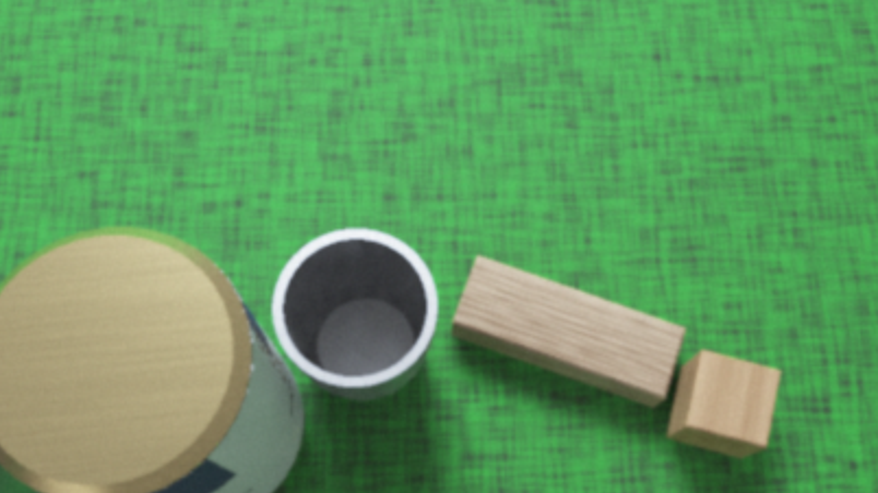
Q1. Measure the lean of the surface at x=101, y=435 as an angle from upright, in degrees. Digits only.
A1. 90

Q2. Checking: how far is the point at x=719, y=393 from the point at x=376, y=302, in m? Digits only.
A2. 0.129

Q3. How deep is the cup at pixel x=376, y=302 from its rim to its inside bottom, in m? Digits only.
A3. 0.051

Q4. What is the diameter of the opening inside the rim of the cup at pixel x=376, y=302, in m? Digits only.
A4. 0.047

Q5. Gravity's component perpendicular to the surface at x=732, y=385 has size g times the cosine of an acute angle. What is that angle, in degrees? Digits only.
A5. 0

